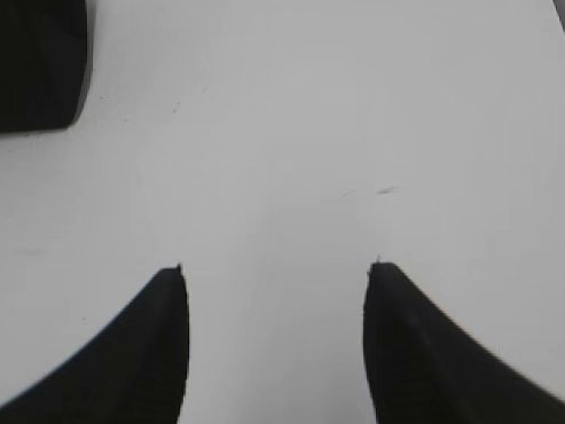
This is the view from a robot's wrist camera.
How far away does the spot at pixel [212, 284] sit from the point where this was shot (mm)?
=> Approx. 350 millimeters
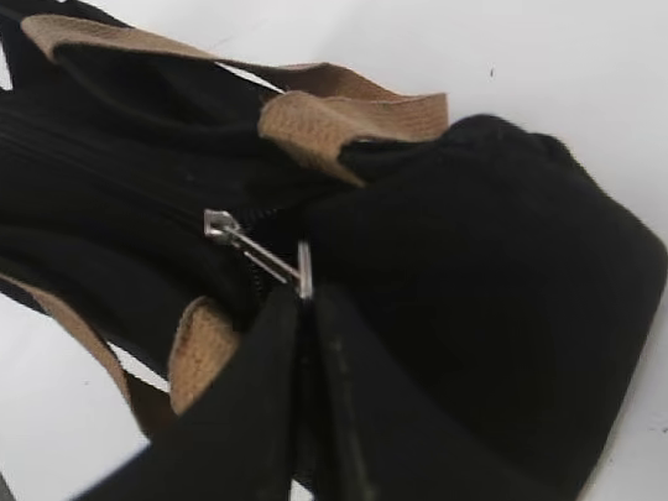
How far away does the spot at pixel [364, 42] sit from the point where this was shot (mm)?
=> Approx. 349 millimeters
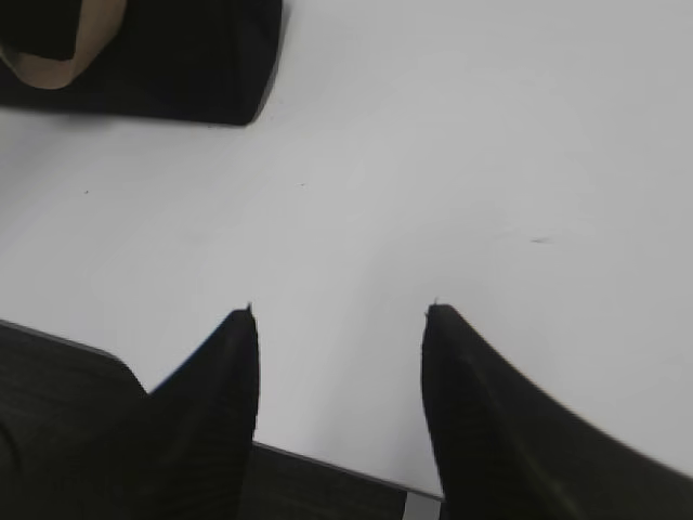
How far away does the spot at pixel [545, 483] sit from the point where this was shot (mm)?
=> Approx. 61 millimeters
